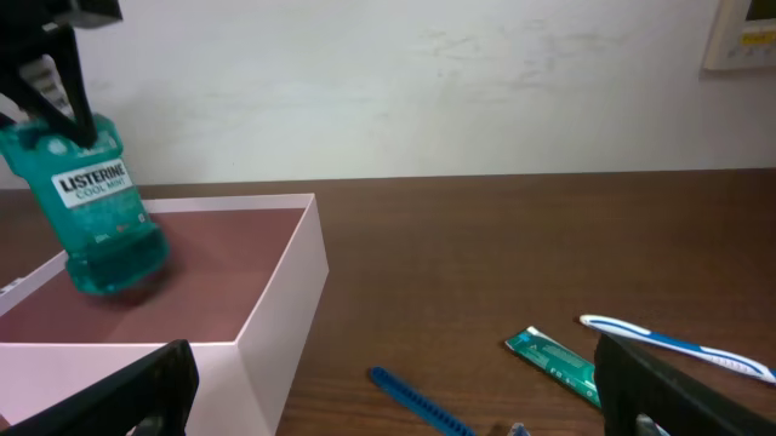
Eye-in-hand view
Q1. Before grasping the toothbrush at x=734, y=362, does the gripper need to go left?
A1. no

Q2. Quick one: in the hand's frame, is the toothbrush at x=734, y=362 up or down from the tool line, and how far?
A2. down by 137 mm

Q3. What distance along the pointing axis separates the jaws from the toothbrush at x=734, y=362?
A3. about 138 mm

